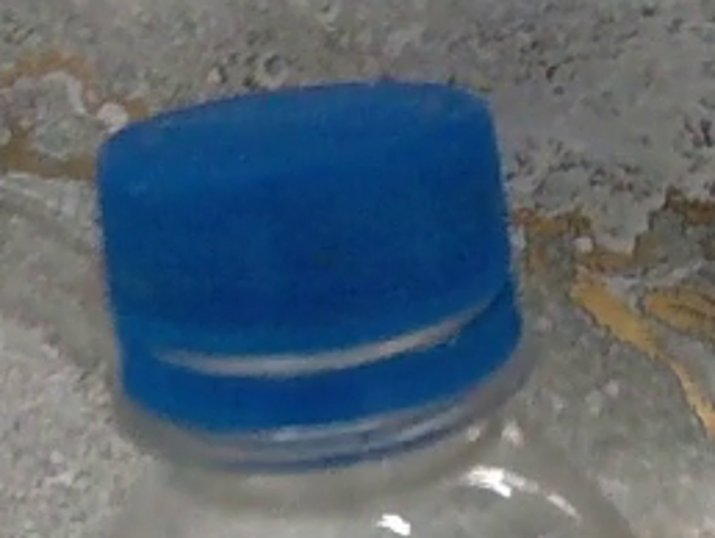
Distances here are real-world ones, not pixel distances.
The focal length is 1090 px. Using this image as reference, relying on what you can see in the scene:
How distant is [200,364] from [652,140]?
50 mm

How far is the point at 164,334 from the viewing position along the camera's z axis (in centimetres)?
7.2

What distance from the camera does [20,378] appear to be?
13.8cm

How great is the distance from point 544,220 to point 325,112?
0.039 metres

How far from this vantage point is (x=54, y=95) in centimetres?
12.1

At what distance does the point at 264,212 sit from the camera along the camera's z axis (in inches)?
2.67

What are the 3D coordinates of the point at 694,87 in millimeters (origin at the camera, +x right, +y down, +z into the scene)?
(31, -17, 97)

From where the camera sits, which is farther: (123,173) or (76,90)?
(76,90)

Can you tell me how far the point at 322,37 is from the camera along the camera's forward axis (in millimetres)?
107

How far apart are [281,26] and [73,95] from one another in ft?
0.089

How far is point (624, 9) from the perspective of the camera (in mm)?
96

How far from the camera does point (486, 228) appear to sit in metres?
0.073

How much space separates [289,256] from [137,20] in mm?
56

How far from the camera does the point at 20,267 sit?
0.132 m

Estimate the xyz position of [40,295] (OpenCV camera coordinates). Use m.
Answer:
(-0.038, 0.003, 0.132)

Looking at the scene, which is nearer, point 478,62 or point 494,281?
point 494,281

